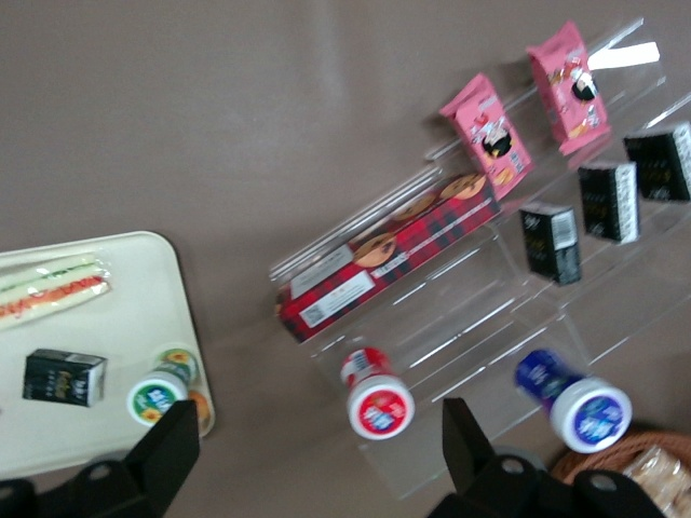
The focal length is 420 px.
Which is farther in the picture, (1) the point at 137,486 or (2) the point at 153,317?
(2) the point at 153,317

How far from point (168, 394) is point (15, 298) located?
207 mm

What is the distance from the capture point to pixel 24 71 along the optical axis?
0.423 m

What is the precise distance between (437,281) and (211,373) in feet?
0.993

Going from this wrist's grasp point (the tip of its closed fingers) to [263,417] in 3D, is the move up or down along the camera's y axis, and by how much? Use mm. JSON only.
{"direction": "down", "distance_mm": 148}

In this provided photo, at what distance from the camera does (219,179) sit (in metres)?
0.468

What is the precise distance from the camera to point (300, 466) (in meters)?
0.549

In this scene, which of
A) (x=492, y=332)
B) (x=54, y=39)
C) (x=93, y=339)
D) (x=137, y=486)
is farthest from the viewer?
(x=492, y=332)

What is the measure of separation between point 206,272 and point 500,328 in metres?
0.378

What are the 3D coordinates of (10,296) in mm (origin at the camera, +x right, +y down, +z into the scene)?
(-371, 40, 449)

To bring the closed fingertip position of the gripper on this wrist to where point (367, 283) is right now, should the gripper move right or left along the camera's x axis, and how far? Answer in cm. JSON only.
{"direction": "right", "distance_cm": 2.6}

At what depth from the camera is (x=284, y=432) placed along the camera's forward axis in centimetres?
53.7

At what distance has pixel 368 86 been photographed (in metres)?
0.469

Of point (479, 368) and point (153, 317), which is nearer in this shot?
point (153, 317)

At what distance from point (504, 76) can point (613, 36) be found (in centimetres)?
14.4

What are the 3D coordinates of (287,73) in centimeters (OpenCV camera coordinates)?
(-6.9, -20.5, 45.6)

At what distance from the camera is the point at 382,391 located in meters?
0.355

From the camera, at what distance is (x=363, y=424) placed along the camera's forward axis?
358mm

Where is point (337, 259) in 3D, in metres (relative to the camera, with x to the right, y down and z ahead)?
(-0.013, 0.000, 0.435)

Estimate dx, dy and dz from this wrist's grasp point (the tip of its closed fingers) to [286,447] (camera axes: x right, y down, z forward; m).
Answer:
(-0.073, 0.192, 0.386)

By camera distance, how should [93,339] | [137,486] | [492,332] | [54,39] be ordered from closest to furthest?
[137,486] < [54,39] < [93,339] < [492,332]

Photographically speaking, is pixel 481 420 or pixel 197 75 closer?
pixel 197 75

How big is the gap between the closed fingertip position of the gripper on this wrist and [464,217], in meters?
0.284

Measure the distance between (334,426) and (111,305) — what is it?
0.311m

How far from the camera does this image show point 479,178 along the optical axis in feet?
1.291

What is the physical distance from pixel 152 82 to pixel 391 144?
268 mm

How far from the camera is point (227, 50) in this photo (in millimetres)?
443
